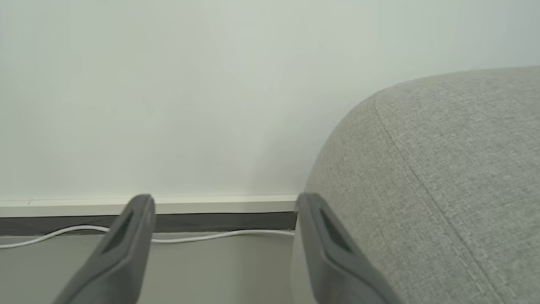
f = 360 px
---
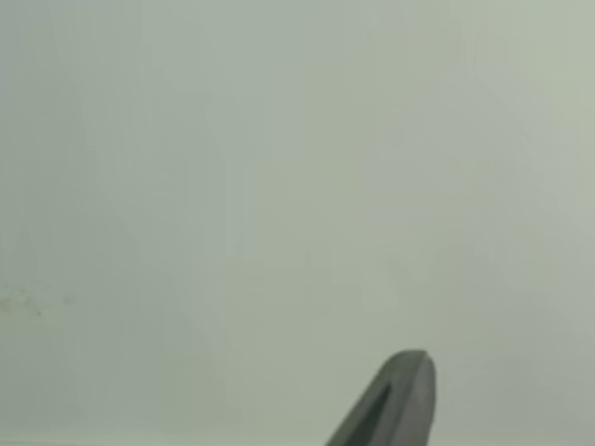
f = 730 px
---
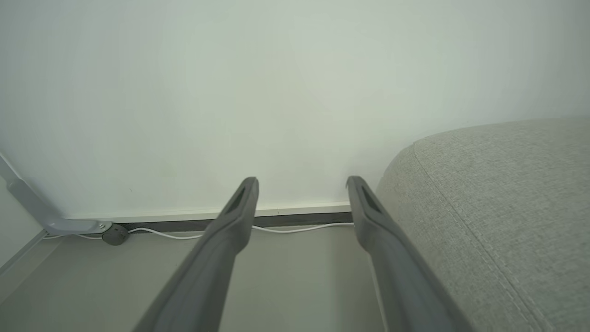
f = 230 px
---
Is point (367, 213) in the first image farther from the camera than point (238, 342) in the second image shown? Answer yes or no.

No.

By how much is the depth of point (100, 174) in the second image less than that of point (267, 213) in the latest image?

3.3 inches.

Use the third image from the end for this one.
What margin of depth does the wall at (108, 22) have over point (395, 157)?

Around 6.1 inches.

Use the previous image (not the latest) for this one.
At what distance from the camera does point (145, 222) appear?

Around 18.8 inches.

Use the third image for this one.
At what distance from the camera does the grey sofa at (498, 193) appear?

Around 6.9 inches.

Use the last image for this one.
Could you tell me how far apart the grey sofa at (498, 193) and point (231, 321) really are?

Around 17.5 inches.

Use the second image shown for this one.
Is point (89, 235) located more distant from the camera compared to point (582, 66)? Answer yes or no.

Yes.

